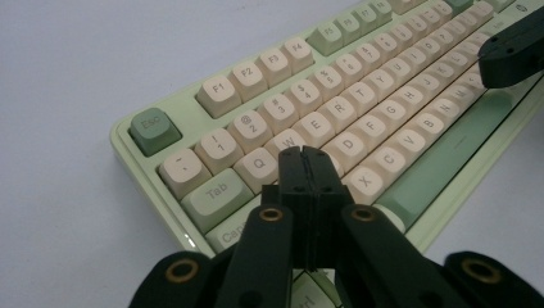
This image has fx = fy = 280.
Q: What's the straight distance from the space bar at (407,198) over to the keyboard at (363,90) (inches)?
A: 3
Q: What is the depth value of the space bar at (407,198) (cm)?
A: 13
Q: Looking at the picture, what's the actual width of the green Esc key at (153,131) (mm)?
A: 18
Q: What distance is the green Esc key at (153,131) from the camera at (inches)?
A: 5
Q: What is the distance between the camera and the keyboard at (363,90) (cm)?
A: 16
